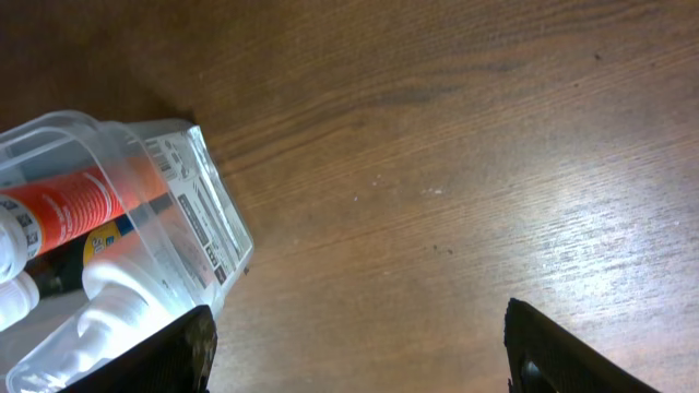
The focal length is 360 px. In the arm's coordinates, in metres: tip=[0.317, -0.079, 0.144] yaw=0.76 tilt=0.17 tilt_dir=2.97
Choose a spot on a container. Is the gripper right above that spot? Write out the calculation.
Container: pixel (168, 271)
Where the gripper would land: (370, 180)
Gap right in the picture ≈ -0.091 m
Gap up in the picture ≈ -0.024 m
Picture right, in the arm's axes = (cos(yaw), sin(yaw)) = (cos(0.76), sin(0.76)) = (0.725, 0.689)
Picture up, in the arm's axes = (-sin(yaw), cos(yaw)) = (-0.689, 0.725)
Move = gap right * picture right + gap up * picture up = -0.091 * (0.725, 0.689) + (-0.024) * (-0.689, 0.725) = (-0.049, -0.080) m
Target = tip + move = (0.317, -0.079) + (-0.049, -0.080) = (0.268, -0.159) m
Length of the move = sqrt((-0.049)^2 + (-0.080)^2) = 0.094 m
Lined up (within 0.02 m)? 0.094 >= 0.02, so no
